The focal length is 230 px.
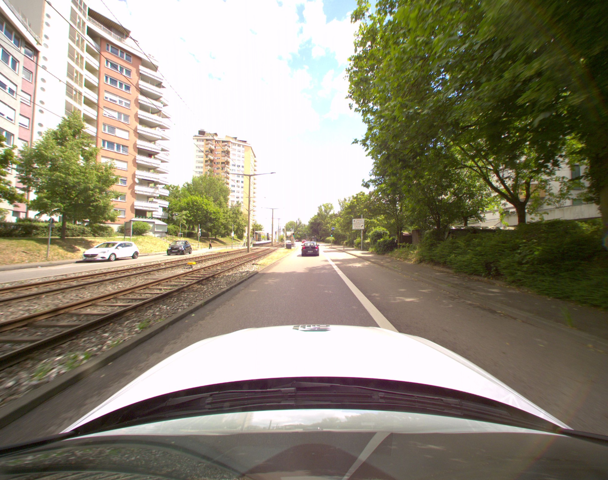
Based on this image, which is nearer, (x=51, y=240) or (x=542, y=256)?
(x=542, y=256)

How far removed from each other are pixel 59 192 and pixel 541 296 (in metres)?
27.8

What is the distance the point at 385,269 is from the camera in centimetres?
1166

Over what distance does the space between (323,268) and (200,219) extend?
39002mm

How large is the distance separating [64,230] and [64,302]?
65.9 ft

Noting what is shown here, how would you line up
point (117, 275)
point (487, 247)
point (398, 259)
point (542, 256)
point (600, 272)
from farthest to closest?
point (398, 259)
point (117, 275)
point (487, 247)
point (542, 256)
point (600, 272)

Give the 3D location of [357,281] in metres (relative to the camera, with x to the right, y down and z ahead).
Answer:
(1.80, 1.54, 8.28)

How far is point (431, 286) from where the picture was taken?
7.34 meters

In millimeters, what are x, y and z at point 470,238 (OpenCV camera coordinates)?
(7096, -10, 9929)

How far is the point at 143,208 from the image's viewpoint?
1631 inches

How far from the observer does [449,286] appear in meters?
6.72

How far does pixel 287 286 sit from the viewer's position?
290 inches

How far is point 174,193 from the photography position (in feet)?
208

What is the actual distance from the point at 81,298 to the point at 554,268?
1270 cm

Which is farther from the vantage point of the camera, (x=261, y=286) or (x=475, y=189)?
(x=475, y=189)

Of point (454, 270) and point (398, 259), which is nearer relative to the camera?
point (454, 270)

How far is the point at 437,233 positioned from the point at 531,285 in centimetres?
613

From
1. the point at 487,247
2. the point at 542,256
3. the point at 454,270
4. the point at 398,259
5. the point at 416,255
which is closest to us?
the point at 542,256

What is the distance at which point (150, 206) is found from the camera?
42.1 m

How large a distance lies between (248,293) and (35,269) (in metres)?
14.6

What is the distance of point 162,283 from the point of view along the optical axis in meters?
8.54

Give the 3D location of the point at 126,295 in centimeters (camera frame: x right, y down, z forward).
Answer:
(-531, 165, 664)

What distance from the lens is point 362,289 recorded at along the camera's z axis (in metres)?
7.02
